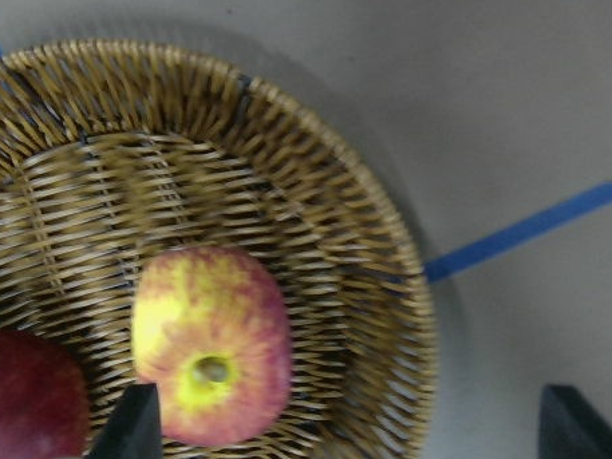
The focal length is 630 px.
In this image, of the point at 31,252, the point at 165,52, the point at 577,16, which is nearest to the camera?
the point at 165,52

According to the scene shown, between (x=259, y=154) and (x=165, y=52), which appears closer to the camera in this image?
(x=165, y=52)

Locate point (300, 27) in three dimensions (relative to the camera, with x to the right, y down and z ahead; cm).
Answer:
(-0.2, -8.8, 26.7)

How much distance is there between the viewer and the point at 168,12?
0.872ft

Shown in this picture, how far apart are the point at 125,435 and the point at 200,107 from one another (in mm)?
161

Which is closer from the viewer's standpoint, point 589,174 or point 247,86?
point 247,86

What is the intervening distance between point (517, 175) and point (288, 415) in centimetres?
15.8

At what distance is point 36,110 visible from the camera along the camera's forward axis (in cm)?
25.7

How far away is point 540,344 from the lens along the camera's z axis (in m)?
0.31

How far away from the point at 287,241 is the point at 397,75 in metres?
0.09

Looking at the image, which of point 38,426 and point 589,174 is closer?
point 38,426

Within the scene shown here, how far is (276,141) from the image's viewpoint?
0.837ft

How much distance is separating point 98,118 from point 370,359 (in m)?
0.16

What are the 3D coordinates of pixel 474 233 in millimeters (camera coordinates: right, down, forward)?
(78, 2, 292)

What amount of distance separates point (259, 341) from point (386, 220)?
70 millimetres

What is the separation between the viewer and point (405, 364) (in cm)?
27.9

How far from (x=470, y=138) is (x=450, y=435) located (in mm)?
150

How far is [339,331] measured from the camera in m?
0.29

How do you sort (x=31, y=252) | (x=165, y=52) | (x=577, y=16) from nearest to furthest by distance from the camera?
1. (x=165, y=52)
2. (x=577, y=16)
3. (x=31, y=252)

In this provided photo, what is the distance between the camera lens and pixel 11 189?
0.916ft

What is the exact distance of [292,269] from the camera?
29.1cm

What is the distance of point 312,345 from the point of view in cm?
30.0

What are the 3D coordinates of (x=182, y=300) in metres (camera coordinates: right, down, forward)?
(-0.047, 0.027, 0.240)
